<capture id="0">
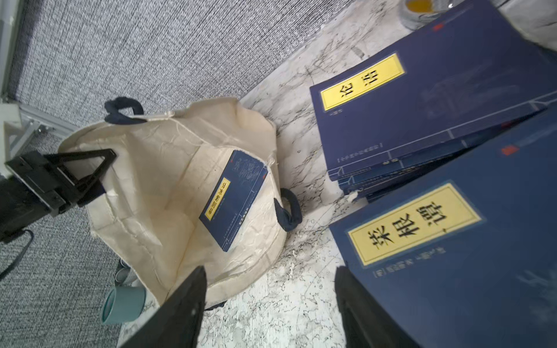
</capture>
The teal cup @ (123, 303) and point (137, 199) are 36.0 centimeters apart.
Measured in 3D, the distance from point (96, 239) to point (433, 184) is 91.0 centimeters.
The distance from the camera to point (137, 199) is 32.6 centimeters.
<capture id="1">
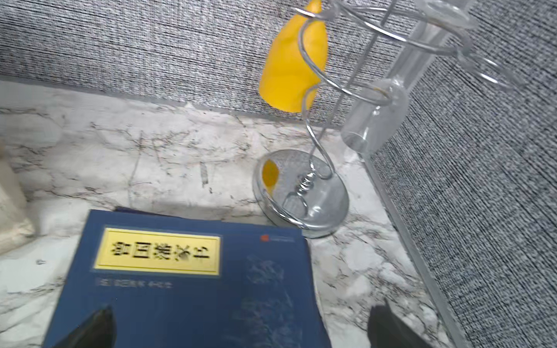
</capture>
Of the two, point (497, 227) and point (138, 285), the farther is point (497, 227).
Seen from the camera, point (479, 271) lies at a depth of 41.0 centimeters.
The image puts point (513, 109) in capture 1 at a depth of 39.8 centimeters.
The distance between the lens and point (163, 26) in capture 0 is 50.8 centimeters.
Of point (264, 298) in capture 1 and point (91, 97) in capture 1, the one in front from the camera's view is point (264, 298) in capture 1.
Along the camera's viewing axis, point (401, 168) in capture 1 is 54.7 centimeters out.
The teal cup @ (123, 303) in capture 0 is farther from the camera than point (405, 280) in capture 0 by 33.3 centimeters.
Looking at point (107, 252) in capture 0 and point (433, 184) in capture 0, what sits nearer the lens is point (433, 184) in capture 0.
